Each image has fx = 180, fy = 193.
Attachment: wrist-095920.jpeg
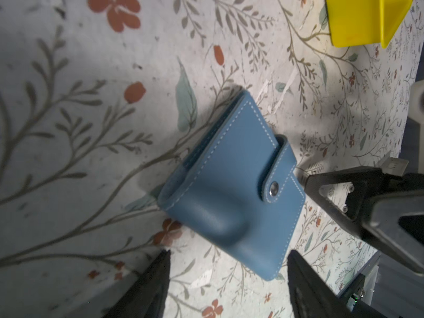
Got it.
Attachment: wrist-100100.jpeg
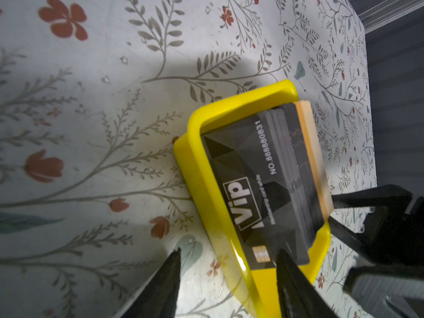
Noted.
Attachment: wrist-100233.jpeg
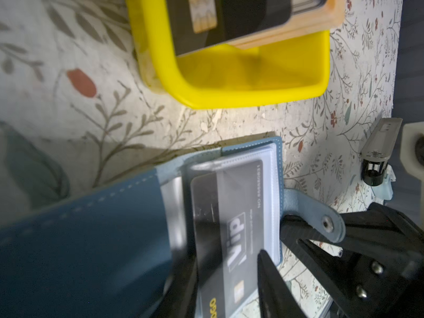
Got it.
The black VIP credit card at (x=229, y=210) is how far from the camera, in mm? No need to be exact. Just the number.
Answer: 99
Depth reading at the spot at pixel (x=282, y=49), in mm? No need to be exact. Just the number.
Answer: 100
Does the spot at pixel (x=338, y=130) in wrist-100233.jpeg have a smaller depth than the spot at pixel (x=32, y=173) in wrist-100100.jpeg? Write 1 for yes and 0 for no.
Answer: 0
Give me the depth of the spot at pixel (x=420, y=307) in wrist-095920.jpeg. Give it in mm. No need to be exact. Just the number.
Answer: 425
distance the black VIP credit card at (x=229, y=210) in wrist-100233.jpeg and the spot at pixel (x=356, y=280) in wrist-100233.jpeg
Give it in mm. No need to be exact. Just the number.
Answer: 101
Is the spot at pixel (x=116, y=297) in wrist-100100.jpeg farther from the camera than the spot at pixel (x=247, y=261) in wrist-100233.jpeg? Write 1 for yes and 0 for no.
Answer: 0
